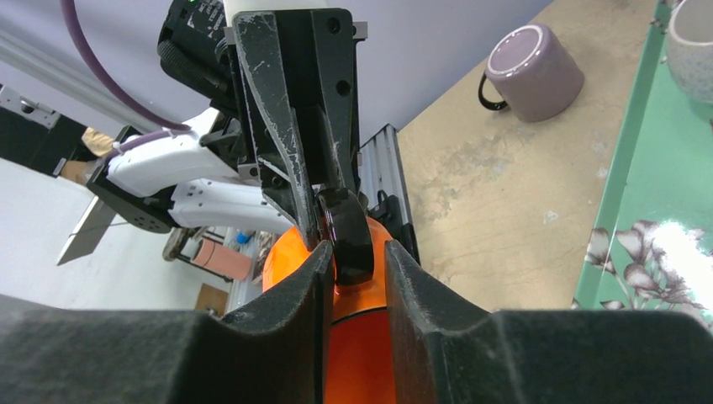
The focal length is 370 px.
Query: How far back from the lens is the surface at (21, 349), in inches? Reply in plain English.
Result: It's 1.3 inches away.
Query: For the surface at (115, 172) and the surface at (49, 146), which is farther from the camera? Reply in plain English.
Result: That's the surface at (49, 146).
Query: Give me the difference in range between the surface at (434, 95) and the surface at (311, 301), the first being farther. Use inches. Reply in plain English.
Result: 23.8 inches more distance.
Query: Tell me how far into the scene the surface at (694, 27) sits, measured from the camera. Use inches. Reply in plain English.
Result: Close to 11.8 inches.
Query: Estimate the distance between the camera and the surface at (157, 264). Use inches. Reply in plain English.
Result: That's 99.4 inches.
